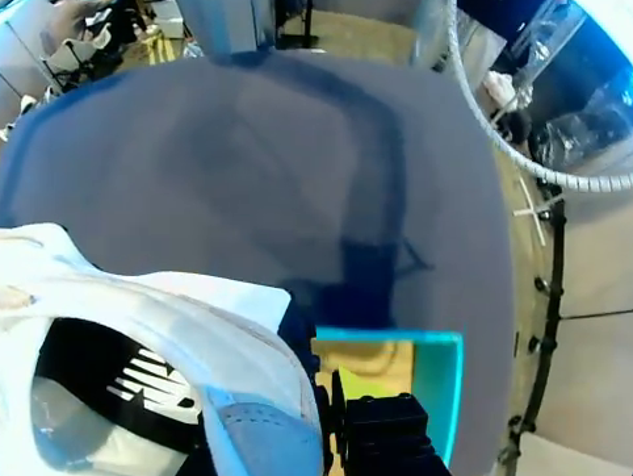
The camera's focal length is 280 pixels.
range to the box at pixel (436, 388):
317 mm
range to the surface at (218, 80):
556 mm
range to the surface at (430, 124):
556 mm
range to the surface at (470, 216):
496 mm
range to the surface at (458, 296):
447 mm
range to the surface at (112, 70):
1585 mm
